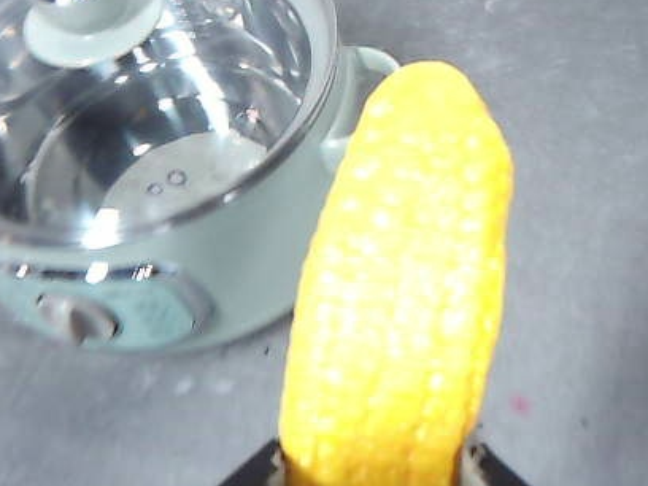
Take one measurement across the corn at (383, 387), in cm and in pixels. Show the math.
Real size: about 3.2 cm
Opposite edges: (286, 371), (481, 403)
Size in pixels = sqrt((481 - 286)^2 + (403 - 371)^2) = 198 px
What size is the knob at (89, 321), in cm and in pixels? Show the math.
Real size: about 3.9 cm
Opposite edges: (41, 316), (117, 324)
Size in pixels = sqrt((117 - 41)^2 + (324 - 316)^2) = 76 px
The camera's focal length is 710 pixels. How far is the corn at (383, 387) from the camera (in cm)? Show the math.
Distance from the camera = focal length * real size / size in pixels = 710 * 3.2 / 198 = 11.5 cm
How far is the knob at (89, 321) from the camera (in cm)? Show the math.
Distance from the camera = focal length * real size / size in pixels = 710 * 3.9 / 76 = 36.4 cm
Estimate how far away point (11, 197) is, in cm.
41.8
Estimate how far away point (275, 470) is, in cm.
11.3
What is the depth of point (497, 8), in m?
0.574
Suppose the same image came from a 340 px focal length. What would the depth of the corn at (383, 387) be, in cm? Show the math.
Distance from the camera = focal length * real size / size in pixels = 340 * 3.2 / 198 = 5.5 cm
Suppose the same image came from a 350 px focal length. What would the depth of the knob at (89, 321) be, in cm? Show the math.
Distance from the camera = focal length * real size / size in pixels = 350 * 3.9 / 76 = 18.0 cm
